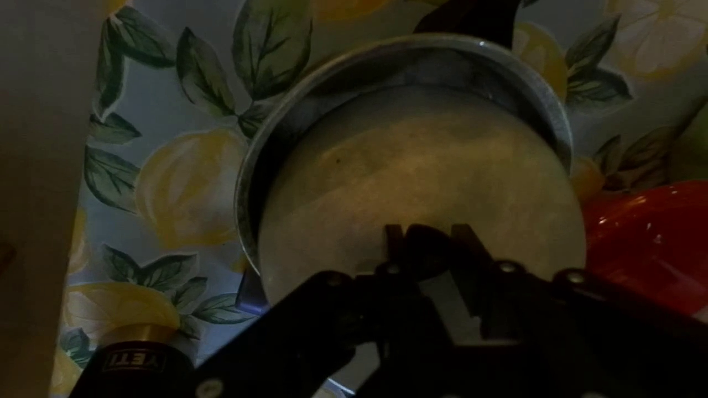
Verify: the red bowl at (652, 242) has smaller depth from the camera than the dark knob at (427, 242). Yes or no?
No

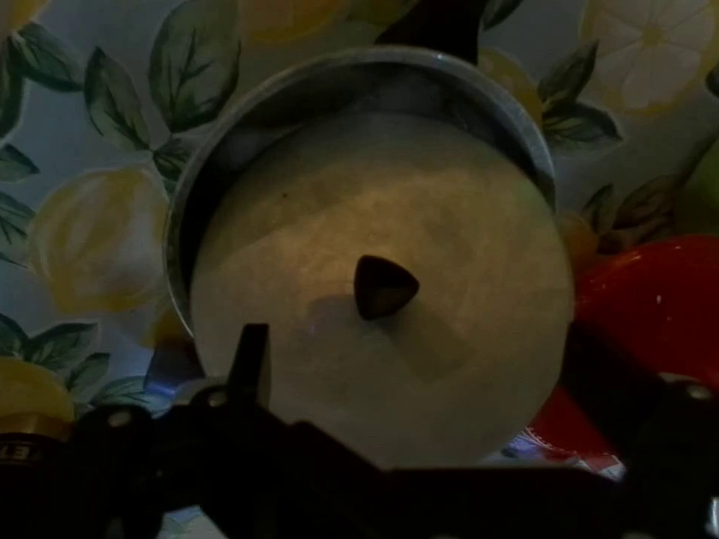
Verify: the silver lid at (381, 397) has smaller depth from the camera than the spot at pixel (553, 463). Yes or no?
Yes

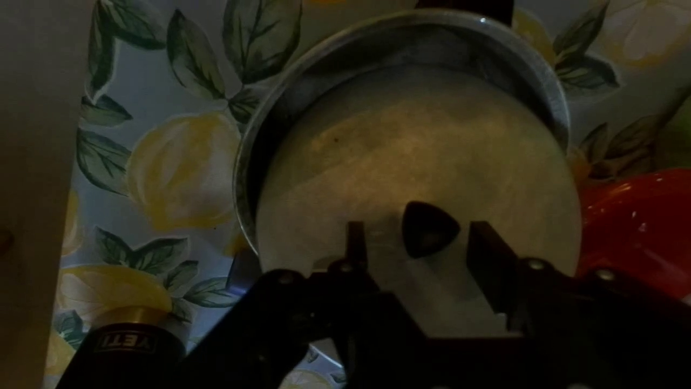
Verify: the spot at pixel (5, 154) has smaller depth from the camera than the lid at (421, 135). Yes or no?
No

